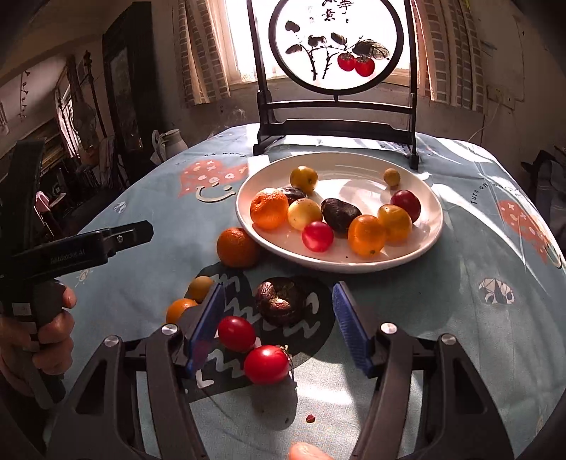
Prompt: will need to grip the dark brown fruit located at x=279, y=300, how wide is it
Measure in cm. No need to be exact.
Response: 4 centimetres.

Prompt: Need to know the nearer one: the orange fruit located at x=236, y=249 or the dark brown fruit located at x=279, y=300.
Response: The dark brown fruit.

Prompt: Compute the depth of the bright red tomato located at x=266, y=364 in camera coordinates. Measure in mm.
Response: 123 millimetres.

